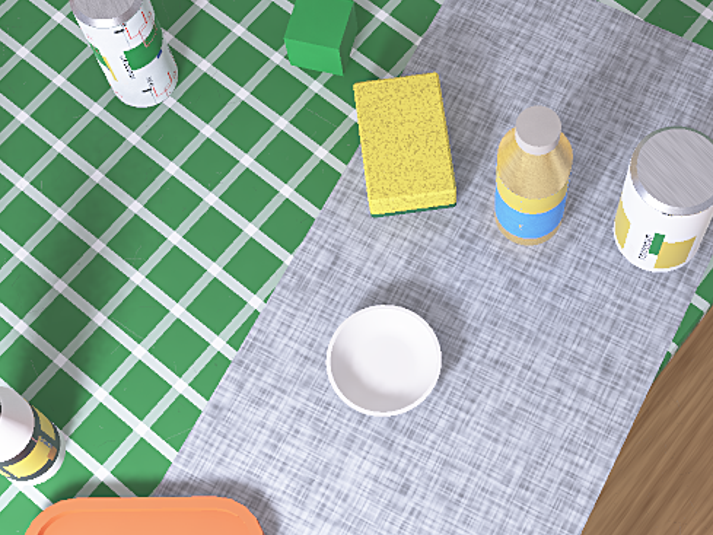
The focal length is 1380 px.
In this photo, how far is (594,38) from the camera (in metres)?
1.09

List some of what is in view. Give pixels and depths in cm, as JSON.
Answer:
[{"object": "bowl", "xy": [384, 360], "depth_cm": 101.0}, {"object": "can", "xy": [669, 197], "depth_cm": 91.0}, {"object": "bottle", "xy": [6, 433], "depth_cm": 90.9}]

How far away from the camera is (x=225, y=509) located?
973mm

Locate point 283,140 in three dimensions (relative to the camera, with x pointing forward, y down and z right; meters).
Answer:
(1.080, -0.099, -0.057)

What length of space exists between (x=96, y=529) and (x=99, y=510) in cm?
1.3

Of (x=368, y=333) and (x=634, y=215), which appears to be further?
(x=368, y=333)

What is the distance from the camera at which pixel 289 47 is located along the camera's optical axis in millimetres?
1074

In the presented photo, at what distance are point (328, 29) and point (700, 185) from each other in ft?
1.05

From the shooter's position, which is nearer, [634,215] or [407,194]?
[634,215]

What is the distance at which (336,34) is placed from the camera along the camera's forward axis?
1.06 metres

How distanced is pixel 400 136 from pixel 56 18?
0.31m

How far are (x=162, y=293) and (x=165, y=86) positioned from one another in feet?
0.54

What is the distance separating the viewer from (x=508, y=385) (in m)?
1.00

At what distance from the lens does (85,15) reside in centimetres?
97.6

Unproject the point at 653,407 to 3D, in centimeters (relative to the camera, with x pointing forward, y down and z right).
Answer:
(168.9, 17.2, 36.6)

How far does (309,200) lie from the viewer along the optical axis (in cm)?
106.2

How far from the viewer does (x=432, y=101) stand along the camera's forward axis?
1.05 metres
